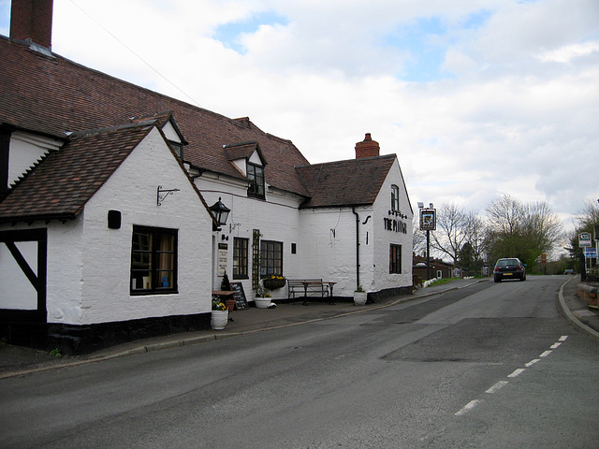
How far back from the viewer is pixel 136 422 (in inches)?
235

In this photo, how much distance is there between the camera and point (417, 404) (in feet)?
20.9

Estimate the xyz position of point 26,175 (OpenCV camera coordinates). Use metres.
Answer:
(-6.25, -1.13, 12.08)

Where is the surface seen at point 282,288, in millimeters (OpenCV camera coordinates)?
(-719, 2662, 21875)

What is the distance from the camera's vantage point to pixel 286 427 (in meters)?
5.63

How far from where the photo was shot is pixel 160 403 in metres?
6.74

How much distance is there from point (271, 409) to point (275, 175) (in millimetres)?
17328

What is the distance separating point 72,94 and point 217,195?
5.53 meters

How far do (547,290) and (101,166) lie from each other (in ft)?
75.3

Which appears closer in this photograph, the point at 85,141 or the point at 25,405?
the point at 25,405

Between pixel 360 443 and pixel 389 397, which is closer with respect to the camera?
pixel 360 443

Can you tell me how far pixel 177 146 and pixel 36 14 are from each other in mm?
6511

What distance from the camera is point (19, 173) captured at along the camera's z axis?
1199cm

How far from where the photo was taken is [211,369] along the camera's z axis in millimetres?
8891

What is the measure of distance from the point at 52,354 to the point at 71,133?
5821 millimetres

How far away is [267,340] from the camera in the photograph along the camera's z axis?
12.1 meters

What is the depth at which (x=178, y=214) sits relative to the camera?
12.9m

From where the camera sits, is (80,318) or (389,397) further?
(80,318)

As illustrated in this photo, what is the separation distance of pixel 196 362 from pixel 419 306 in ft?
41.5

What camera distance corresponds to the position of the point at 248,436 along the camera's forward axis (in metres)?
5.36

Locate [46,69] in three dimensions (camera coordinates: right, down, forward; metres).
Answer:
(-7.68, -4.70, 15.98)

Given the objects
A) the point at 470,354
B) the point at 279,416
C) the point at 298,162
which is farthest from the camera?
the point at 298,162

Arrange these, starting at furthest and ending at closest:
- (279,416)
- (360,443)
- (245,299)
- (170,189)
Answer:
(245,299) > (170,189) > (279,416) > (360,443)
